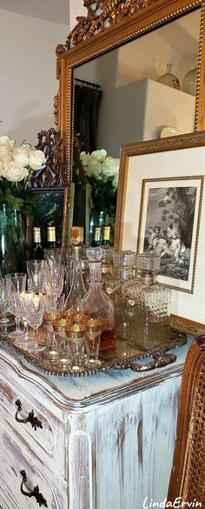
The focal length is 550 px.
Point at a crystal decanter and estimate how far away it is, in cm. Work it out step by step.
Position in the image: (99, 300)
Edge pixels: (89, 248), (107, 348)
Span in the image = √((107 - 89)² + (348 - 248)²) = 102 px
Actual span ≈ 28.9 cm
Distance = focal length × actual span / span in the image = 550 × 28.9 / 102 = 155.8 cm
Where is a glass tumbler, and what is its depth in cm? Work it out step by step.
Position in the image: (93, 341)
Edge pixels: (92, 365), (94, 318)
Span in the image = √((94 - 92)² + (365 - 318)²) = 47 px
Actual span ≈ 12.3 cm
Distance = focal length × actual span / span in the image = 550 × 12.3 / 47 = 143.9 cm
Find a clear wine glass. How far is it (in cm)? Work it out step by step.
Position in the image: (14, 299)
Edge pixels: (16, 272), (16, 338)
Span in the image = 338 - 272 = 66 px
Actual span ≈ 20.0 cm
Distance = focal length × actual span / span in the image = 550 × 20.0 / 66 = 166.7 cm
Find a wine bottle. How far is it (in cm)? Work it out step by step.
Position in the image: (36, 244)
Edge pixels: (36, 226), (37, 259)
Span in the image = √((37 - 36)² + (259 - 226)²) = 33 px
Actual span ≈ 12.4 cm
Distance = focal length × actual span / span in the image = 550 × 12.4 / 33 = 206.7 cm
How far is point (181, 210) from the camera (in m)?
1.59
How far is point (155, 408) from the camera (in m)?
1.46
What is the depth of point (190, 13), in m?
1.56
